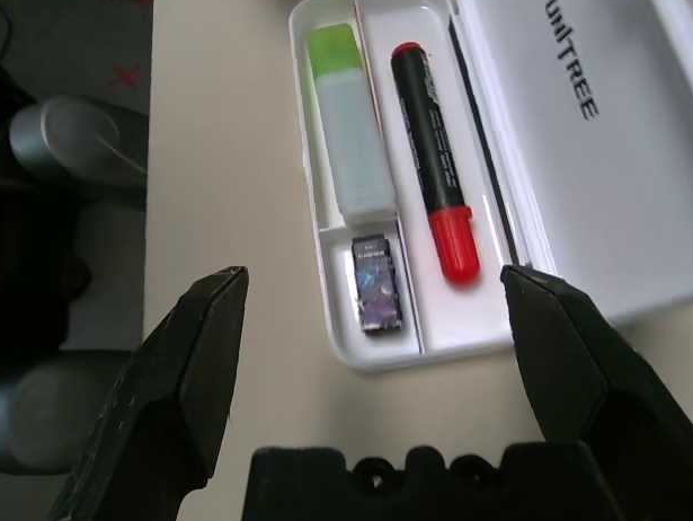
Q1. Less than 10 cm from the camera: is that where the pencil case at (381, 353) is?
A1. no

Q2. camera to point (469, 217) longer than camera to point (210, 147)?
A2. no

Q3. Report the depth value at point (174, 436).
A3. About 8.0 cm.

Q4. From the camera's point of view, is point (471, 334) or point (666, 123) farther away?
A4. That would be point (471, 334).

